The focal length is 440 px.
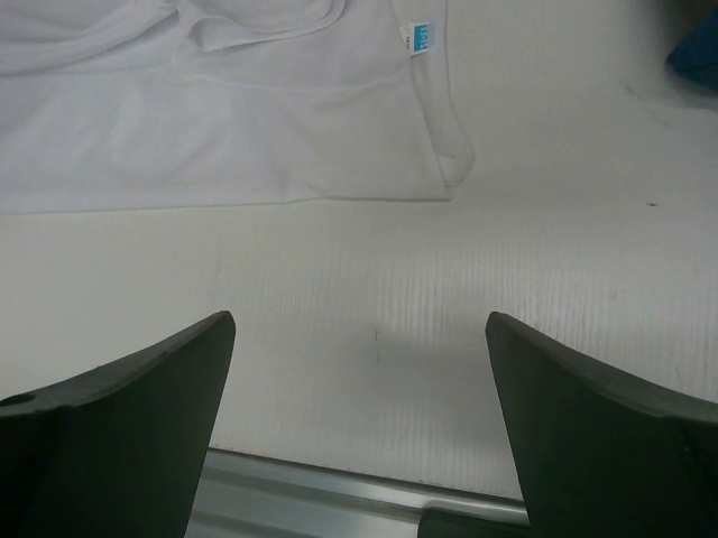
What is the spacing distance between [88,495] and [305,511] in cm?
24.0

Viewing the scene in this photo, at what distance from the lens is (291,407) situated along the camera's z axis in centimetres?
29.5

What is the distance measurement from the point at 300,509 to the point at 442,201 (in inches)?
8.74

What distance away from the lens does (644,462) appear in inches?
2.65

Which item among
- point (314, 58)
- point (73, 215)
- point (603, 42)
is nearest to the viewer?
point (603, 42)

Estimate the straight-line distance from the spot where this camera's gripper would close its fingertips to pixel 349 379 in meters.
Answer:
0.148

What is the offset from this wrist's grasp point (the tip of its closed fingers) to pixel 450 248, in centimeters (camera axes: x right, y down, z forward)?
(5.9, -3.5, 13.3)

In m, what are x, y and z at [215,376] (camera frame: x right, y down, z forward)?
(-0.044, 0.031, 0.134)

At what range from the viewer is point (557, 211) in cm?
27.2

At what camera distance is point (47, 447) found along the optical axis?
2.50 inches

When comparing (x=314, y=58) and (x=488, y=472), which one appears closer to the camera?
(x=488, y=472)

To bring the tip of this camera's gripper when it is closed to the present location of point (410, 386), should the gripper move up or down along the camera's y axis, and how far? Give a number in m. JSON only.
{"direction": "down", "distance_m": 0.053}

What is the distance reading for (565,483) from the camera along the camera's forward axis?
0.306ft

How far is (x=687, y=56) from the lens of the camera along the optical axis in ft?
0.793

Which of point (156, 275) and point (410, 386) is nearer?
point (410, 386)

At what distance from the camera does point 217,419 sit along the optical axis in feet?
1.004

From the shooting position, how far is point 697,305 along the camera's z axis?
250 mm

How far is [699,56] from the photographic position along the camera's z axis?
0.234 m

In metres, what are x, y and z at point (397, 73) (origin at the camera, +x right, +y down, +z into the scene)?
(0.026, -0.140, 0.303)

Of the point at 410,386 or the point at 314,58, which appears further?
the point at 314,58

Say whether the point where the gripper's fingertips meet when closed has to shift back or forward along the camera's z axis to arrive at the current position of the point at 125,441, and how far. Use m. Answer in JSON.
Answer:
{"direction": "back", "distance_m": 0.065}

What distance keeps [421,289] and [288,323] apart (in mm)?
93

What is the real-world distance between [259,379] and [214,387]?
17.4 cm

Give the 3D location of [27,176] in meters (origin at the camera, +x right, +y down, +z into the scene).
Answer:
(-0.279, -0.083, 0.363)

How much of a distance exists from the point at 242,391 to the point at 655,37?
1.161 ft

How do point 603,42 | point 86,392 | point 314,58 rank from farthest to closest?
point 314,58, point 603,42, point 86,392

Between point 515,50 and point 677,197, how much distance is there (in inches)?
5.42
